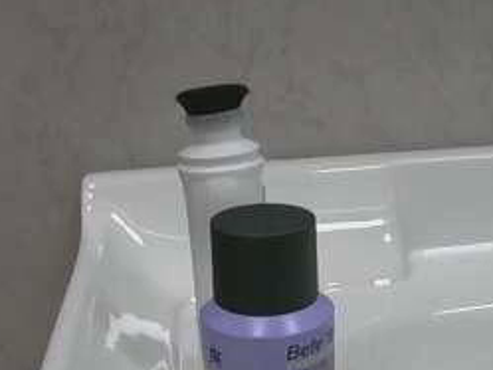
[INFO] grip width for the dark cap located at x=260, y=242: 3 cm
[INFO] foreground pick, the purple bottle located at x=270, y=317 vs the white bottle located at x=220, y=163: the purple bottle
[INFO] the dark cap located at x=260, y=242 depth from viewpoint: 24 cm
